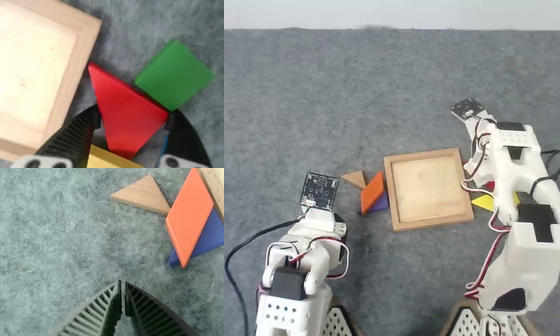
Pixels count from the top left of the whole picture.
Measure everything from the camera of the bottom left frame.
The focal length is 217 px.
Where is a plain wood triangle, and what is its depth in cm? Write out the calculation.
Position in the image: (143, 194)
Endpoints: (138, 207), (147, 175)
Apparent size = √((147 − 138)² + (207 − 175)²) = 33 px
Actual size ≈ 2.2 cm
Distance = focal length × actual size ÷ apparent size = 217 × 2.2 ÷ 33 = 14.5 cm
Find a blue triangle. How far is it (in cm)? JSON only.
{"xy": [212, 234], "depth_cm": 13.5}
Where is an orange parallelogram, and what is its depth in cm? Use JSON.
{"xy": [189, 217], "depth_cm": 12.5}
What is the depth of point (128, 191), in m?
0.144
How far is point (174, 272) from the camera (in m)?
0.140
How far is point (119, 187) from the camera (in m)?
0.147
